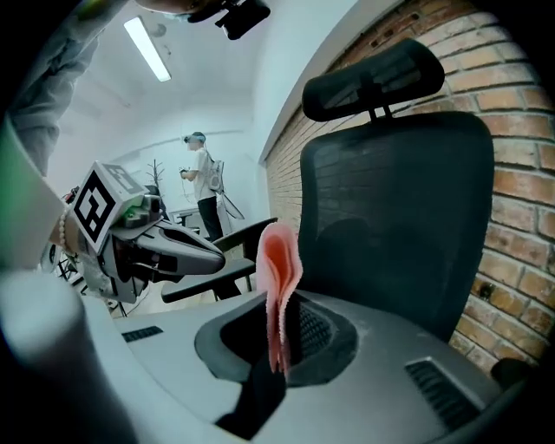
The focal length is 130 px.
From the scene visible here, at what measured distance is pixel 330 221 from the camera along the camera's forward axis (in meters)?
0.36

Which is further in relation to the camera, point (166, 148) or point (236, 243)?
point (166, 148)

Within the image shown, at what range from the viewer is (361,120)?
1.303 ft

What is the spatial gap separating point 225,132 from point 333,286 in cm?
295.1

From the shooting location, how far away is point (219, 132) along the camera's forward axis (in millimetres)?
2143

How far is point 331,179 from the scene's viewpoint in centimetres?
36.8

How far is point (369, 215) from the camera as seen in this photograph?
27.4 cm

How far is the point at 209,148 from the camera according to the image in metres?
2.15

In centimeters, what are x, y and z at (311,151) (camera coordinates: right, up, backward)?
(10.6, 24.1, -41.3)

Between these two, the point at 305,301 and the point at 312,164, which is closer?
the point at 305,301

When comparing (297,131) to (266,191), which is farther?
(266,191)

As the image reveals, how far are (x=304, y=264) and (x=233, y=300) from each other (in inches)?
14.01

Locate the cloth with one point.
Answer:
[277, 269]

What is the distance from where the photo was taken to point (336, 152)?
0.35 meters

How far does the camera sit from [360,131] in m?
0.30

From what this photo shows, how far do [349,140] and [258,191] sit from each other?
2328mm

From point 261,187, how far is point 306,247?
2304mm

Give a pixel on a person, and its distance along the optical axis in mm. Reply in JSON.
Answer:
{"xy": [204, 187], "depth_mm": 1399}

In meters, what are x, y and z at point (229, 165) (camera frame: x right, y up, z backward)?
(-0.998, 1.088, -2.324)
